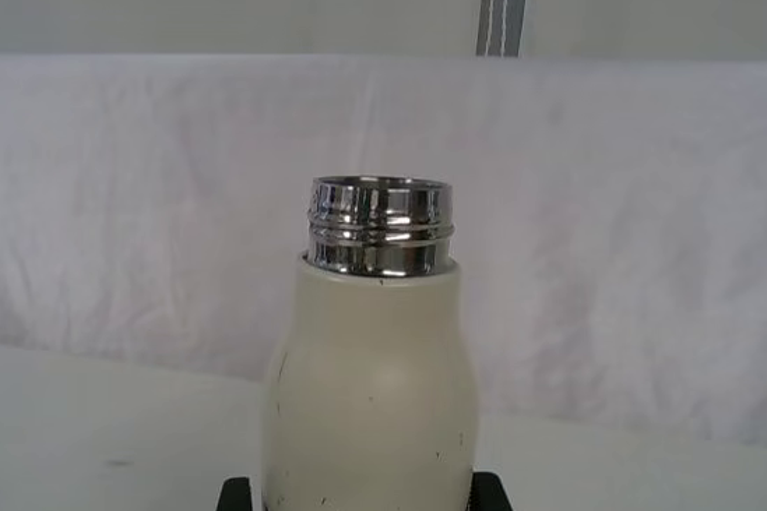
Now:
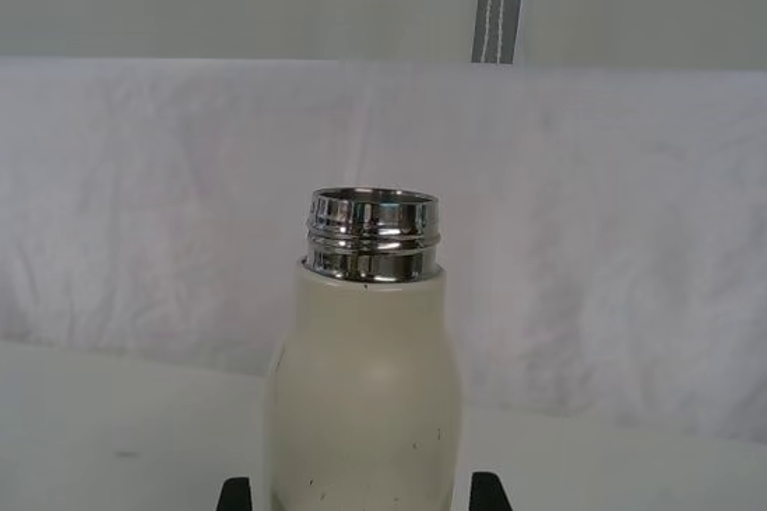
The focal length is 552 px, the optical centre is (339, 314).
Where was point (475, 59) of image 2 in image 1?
[479, 53]
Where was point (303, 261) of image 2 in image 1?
[305, 256]
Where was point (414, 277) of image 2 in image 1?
[426, 270]
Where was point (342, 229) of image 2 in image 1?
[347, 219]
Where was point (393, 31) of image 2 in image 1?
[395, 28]
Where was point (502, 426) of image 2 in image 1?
[510, 432]
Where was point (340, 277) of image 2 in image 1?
[344, 271]
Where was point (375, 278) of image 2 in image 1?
[383, 272]
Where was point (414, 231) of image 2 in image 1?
[426, 220]
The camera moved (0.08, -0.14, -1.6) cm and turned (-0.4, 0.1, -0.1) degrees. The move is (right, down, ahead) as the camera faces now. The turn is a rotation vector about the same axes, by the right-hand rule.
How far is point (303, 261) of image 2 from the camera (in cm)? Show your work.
Match in image 1: (305, 256)
Lens distortion: small
With the camera's turn undone = (305, 256) rotated by (0.4, -0.1, 0.1) degrees = (304, 252)
Parallax in y = 252 - 261 = -9 px, too small to triangulate
Depth ≈ 17.3 cm
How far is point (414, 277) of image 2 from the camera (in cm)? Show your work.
Match in image 1: (426, 270)
Lens distortion: small
With the camera's turn undone = (426, 270) rotated by (0.4, -0.1, 0.1) degrees = (425, 266)
Parallax in x = 425 - 414 = 11 px
Pixels from centre = 425 - 339 = 86 px
Depth = (focal length · move right - pixels from centre · move ahead) / parallax = (552 · 0.08 - 86 · (-1.6)) / 11 = (44.16 - (-137.6)) / 11 = 181.76 / 11 = 16.5 cm
